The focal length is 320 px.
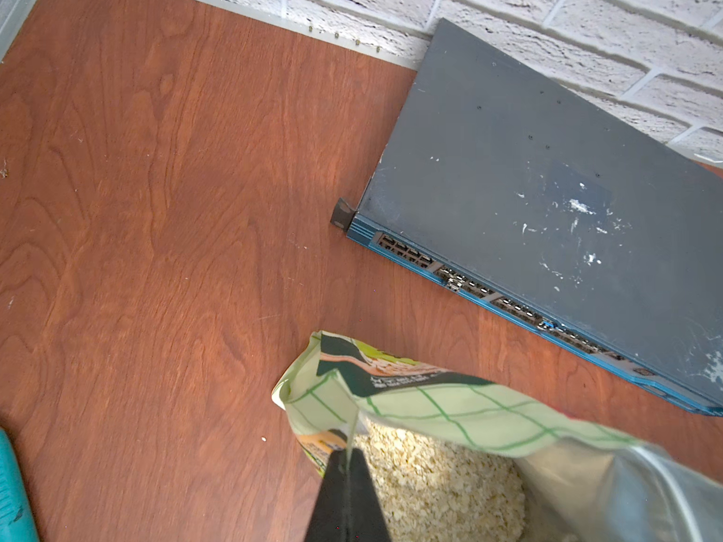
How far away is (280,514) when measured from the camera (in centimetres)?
24.9

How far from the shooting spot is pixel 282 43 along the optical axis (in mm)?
386

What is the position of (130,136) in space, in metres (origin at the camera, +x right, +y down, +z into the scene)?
(-0.231, -0.126, 0.310)

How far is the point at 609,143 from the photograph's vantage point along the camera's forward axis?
40.1 cm

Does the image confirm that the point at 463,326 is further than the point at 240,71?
No

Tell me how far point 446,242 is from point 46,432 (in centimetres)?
36.1

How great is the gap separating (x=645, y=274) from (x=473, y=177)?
212mm

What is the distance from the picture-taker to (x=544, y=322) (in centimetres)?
32.2

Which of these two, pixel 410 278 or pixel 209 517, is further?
pixel 410 278

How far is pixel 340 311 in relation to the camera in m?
0.308

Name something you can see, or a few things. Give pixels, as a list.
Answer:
- oats [436, 483]

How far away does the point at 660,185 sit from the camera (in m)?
0.399

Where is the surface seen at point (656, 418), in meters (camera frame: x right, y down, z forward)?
(0.324, 0.153, 0.356)

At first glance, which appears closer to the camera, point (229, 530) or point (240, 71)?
point (229, 530)

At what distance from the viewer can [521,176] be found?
13.94 inches

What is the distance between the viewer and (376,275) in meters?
0.328

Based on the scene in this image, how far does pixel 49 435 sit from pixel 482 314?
39.2cm

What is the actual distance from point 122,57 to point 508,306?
1.553 ft
